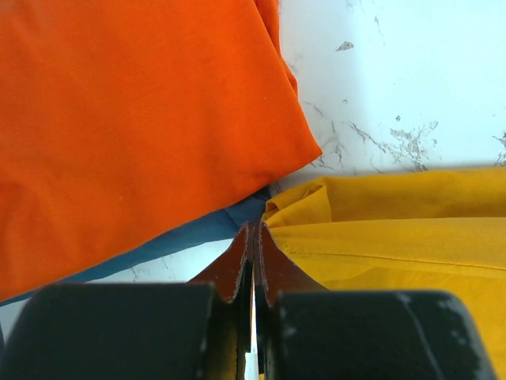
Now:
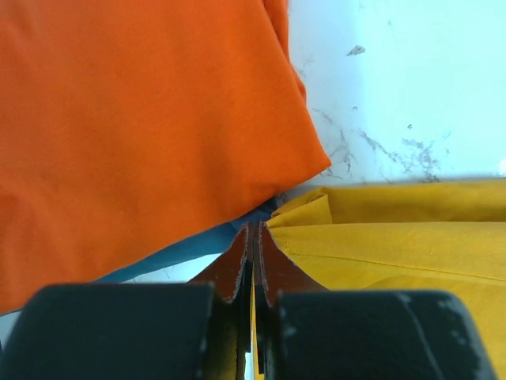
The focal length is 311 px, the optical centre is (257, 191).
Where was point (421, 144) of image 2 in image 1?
[409, 135]
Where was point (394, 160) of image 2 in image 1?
[384, 150]
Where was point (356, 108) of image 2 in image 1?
[345, 100]
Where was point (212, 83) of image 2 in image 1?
[206, 73]
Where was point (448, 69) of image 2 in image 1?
[433, 63]
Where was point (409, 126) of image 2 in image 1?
[398, 117]
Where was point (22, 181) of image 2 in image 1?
[26, 168]
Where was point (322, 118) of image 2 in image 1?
[313, 111]
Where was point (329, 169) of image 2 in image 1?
[321, 159]
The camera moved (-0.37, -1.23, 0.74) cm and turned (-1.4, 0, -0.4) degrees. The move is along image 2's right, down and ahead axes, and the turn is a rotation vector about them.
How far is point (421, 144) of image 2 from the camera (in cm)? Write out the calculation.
Match in image 1: (409, 135)
Lens distortion: small
Corrected for the turn = (409, 135) rotated by (1.4, 0, 0.4) degrees = (410, 128)
Shift in y = 128 − 144 = -16 px
Pixels from centre = 128 − 191 = -63 px
Depth = (focal length × move down − pixels from centre × move ahead) ÷ shift = (311 × (-1.23) − (-63) × 0.74) ÷ (-16) = (-382.53 − (-46.62)) ÷ (-16) = -335.91 ÷ (-16) = 21.0 cm
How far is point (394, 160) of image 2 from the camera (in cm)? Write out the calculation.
Match in image 1: (384, 150)
Lens distortion: small
Corrected for the turn = (384, 150) rotated by (1.4, 0, 0.4) degrees = (385, 143)
Shift in y = 143 − 160 = -17 px
Pixels from centre = 143 − 191 = -48 px
Depth = (focal length × move down − pixels from centre × move ahead) ÷ shift = (311 × (-1.23) − (-48) × 0.74) ÷ (-17) = (-382.53 − (-35.52)) ÷ (-17) = -347.01 ÷ (-17) = 20.4 cm
